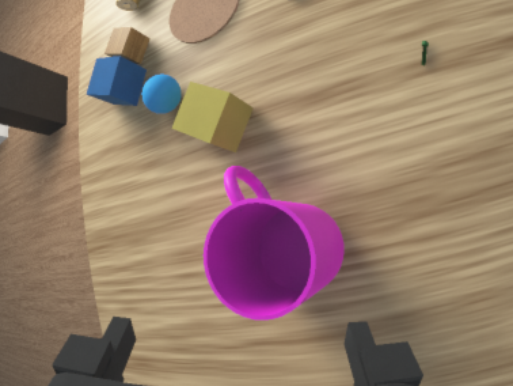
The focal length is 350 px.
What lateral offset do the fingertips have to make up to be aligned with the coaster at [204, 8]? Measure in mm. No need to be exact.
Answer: left: 56 mm
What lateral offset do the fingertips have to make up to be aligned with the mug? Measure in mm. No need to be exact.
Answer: right: 17 mm
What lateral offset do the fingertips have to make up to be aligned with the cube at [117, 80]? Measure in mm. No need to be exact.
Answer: left: 154 mm
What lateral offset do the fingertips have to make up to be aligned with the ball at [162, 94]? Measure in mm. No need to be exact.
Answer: left: 90 mm
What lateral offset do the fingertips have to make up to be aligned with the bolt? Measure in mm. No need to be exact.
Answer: right: 152 mm
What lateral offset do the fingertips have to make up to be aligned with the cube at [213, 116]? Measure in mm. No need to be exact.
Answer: left: 30 mm
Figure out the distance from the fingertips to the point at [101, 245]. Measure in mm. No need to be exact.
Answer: about 324 mm
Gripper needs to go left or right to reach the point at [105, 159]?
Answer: left
